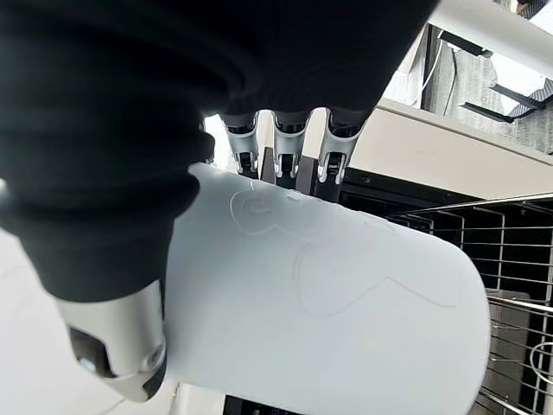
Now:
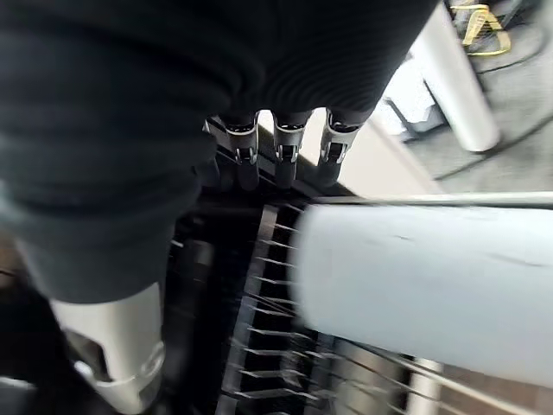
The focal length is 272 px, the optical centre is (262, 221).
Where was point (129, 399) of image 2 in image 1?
on the gripper
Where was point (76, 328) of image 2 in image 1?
on the gripper
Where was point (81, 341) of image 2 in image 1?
on the gripper
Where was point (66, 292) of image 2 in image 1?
on the gripper
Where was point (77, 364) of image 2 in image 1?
on the gripper
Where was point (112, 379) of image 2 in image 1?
on the gripper
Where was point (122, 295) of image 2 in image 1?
on the gripper
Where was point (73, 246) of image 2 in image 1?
on the gripper
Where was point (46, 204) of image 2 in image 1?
on the gripper
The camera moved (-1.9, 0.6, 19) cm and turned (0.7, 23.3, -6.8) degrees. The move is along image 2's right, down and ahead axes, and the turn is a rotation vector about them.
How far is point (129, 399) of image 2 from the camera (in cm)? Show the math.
Same point in image 1: it moves with the camera, so can't triangulate
Depth by eye ≈ 8.1 cm
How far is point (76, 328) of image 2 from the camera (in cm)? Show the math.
Same point in image 1: it moves with the camera, so can't triangulate
Depth by eye ≈ 6.2 cm
